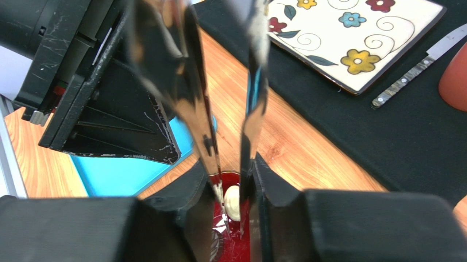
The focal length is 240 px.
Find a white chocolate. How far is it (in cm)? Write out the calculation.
Position in the image: (232, 193)
Opposite edges: (231, 186), (232, 220)
Size in pixels = √((232 - 231)² + (220 - 186)²) = 34 px
Physical size ≈ 3.7 cm
Depth = focal length × physical size / size in pixels = 240 × 3.7 / 34 = 26.1 cm
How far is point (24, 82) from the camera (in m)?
0.115
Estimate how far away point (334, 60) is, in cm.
32.8
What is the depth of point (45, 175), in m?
0.320
